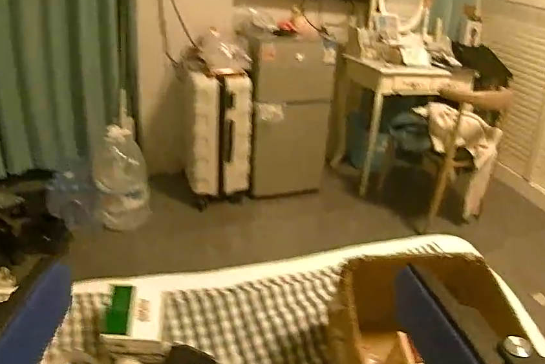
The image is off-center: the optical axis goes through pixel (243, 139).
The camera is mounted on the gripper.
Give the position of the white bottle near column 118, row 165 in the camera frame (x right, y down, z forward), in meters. (-0.459, 0.065, 1.612)
